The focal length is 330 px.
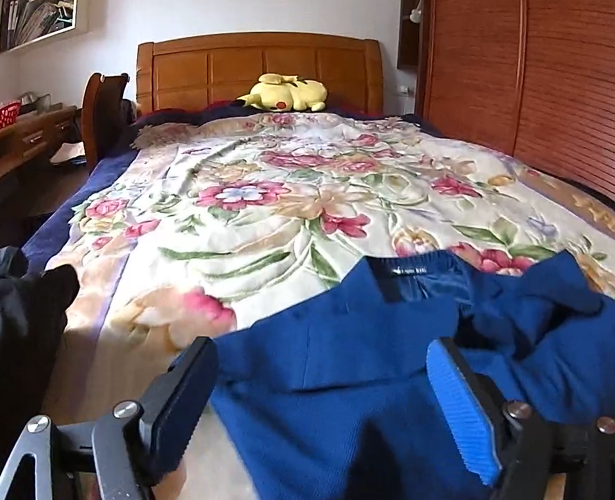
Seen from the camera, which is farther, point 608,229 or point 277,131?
point 277,131

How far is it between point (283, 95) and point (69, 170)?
3.532 feet

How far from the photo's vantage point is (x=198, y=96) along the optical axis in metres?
1.617

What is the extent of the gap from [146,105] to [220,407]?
5.964 ft

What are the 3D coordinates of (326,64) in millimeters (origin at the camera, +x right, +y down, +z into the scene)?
(100, -1085, 1748)

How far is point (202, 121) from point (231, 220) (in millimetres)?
1093

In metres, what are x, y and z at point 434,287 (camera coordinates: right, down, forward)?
(0.159, 0.047, 0.399)

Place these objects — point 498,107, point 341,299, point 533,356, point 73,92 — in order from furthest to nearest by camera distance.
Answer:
1. point 73,92
2. point 498,107
3. point 341,299
4. point 533,356

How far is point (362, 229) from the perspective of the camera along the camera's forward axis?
57.9 centimetres

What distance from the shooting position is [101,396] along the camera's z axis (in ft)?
0.829

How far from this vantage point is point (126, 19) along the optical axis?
135.8 centimetres

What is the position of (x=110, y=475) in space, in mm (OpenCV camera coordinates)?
(-42, 46, 49)

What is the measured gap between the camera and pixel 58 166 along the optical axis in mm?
1154

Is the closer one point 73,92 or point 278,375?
point 278,375

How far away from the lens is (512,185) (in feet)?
2.594

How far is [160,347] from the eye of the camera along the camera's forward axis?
31.9 centimetres

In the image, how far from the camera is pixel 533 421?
0.199 feet

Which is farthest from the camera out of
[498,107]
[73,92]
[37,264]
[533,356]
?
[73,92]

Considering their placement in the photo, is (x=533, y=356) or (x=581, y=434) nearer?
(x=581, y=434)

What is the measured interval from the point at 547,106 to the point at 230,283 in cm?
121.2

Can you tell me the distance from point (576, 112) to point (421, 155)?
23.82 inches

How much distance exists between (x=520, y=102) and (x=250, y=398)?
137.0cm

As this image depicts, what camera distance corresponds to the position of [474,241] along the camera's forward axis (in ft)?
1.812
